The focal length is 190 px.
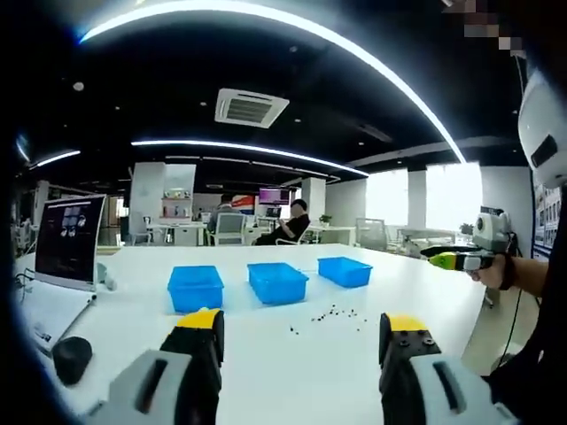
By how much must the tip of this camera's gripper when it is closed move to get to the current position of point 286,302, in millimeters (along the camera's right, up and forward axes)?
(-20, -118, 280)

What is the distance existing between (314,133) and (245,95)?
157.5 centimetres

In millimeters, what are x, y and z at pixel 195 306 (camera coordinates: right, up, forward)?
(-202, -157, 311)

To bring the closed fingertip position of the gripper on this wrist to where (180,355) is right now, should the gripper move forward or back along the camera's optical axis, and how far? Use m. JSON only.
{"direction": "back", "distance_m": 0.073}

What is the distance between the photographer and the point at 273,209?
3.612 meters

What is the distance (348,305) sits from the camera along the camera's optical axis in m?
0.391

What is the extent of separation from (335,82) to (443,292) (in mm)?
2304

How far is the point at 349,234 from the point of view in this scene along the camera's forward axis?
4.313m

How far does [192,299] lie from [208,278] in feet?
0.483

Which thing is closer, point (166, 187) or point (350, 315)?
point (350, 315)

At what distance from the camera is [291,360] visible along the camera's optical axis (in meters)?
0.210

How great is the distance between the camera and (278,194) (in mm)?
3520

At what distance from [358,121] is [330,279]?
283.3cm

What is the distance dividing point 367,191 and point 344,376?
4.991 m

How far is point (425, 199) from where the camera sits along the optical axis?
11.039ft

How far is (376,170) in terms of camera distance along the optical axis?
4.336 metres

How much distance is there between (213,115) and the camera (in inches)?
92.17

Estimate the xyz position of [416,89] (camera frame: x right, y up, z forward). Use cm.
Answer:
(142.2, 164.0, 138.4)

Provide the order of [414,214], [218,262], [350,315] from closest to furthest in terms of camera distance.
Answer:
[350,315] → [218,262] → [414,214]

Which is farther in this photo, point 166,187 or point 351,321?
point 166,187

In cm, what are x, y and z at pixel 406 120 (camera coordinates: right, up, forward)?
(171.5, 168.4, 218.0)

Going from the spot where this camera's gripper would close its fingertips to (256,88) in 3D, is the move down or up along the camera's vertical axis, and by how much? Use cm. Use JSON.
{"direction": "up", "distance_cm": 180.5}

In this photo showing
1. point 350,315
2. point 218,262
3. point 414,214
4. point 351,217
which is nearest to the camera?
point 350,315

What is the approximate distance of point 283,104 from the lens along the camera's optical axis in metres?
2.038

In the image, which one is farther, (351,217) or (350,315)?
(351,217)

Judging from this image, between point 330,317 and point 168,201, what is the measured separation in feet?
13.457

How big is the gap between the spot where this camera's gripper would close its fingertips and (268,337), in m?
0.194
